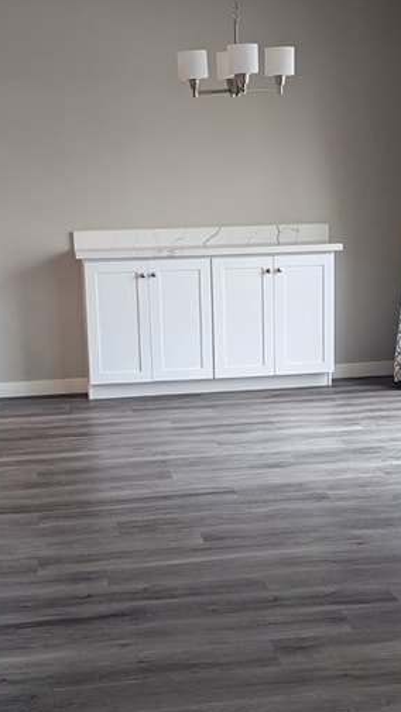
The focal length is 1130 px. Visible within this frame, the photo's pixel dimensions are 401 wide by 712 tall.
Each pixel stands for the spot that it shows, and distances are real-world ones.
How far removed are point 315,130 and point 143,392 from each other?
2.00 meters

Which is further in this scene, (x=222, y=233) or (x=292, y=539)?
(x=222, y=233)

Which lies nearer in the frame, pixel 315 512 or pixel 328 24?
pixel 315 512

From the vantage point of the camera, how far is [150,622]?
364 cm

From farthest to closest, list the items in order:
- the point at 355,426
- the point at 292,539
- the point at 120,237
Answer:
the point at 120,237, the point at 355,426, the point at 292,539

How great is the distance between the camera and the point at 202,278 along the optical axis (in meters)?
6.95

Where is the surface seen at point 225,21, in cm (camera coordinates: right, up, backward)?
(16, 205, -711)

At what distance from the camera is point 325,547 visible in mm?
4258

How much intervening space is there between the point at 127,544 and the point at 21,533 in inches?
19.1

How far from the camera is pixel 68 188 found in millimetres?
7193

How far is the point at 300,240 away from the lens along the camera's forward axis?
738cm

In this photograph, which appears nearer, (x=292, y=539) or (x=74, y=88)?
(x=292, y=539)

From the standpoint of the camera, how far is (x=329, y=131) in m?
7.32

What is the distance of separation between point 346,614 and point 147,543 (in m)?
1.03

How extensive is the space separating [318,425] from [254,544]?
1978 mm

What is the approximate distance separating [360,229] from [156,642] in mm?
4470

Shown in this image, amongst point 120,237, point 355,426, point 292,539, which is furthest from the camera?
point 120,237

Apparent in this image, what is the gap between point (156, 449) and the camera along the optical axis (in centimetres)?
586

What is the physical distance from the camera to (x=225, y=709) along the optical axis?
3.04 metres

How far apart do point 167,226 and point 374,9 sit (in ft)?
6.18

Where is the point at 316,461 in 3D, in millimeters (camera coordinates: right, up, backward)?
(569, -518, -5470)

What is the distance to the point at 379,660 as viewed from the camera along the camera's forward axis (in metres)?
3.30

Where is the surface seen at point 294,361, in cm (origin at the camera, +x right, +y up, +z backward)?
(59, -4, -714)
